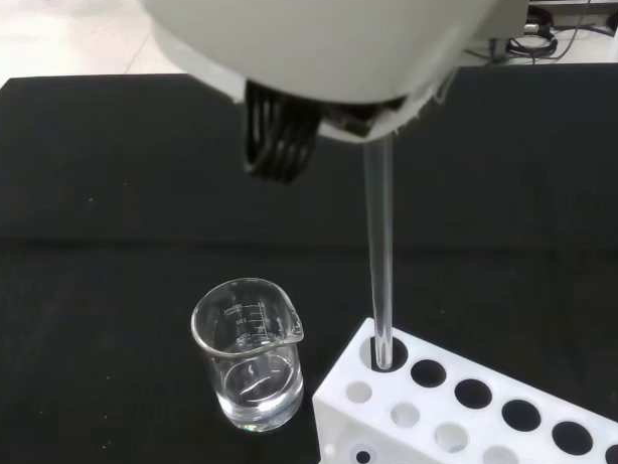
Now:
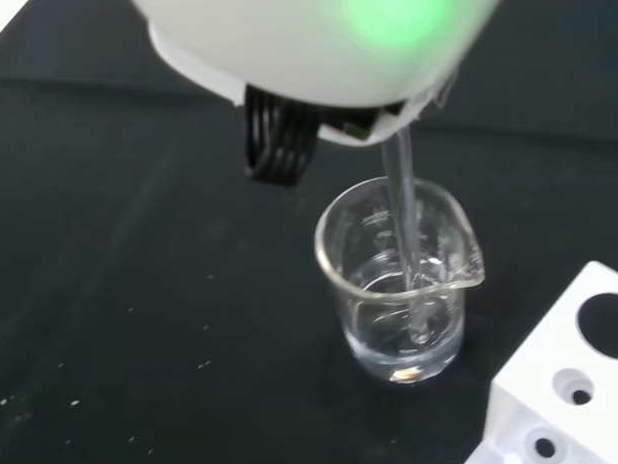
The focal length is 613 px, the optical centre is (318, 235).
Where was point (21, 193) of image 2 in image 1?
out of view
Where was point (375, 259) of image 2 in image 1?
[237, 342]
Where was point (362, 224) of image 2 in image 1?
[225, 315]
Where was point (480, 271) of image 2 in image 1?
[301, 331]
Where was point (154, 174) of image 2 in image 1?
[52, 305]
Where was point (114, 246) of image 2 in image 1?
[21, 365]
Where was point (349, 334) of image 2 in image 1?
[221, 399]
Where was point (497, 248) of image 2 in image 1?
[323, 329]
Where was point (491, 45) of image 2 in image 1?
[309, 191]
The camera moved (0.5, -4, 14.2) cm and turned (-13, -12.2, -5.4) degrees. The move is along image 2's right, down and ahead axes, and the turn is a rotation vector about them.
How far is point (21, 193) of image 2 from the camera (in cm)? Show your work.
In image 1: out of view, so can't triangulate
Depth by eye: about 46.4 cm
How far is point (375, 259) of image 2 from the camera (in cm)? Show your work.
In image 1: (237, 342)
Lens distortion: small
Without the rotation = (237, 342) rotated by (13, 12.2, 5.4) degrees = (366, 199)
Shift in y = 199 - 259 = -60 px
Pixels from centre = 199 - 235 = -36 px
Depth = (focal length * move down - pixels from centre * move ahead) / shift = (613 * (-4) - (-36) * 14.2) / (-60) = (-2452 - (-511.2)) / (-60) = -1940.8 / (-60) = 32.3 cm
